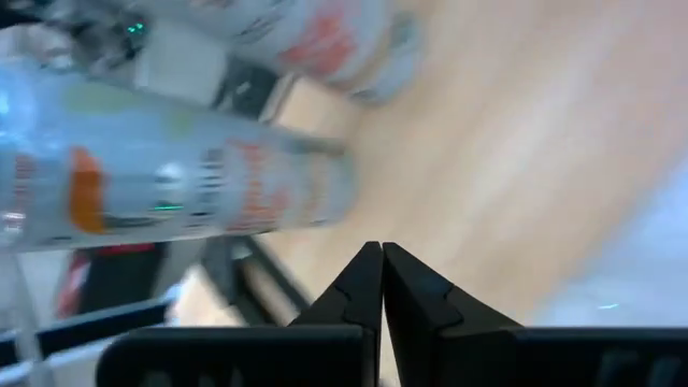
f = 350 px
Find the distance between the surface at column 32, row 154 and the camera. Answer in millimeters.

Depth: 87 mm.

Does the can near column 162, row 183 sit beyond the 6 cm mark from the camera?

yes

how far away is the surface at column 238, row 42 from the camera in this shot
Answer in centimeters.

About 11.8 cm.

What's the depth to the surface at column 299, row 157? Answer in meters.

The camera is 0.172 m from the surface at column 299, row 157.

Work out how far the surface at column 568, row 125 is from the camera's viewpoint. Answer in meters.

About 0.154 m from the camera.

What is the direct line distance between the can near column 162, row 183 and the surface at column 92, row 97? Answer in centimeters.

Roughly 3.2 cm in a straight line.

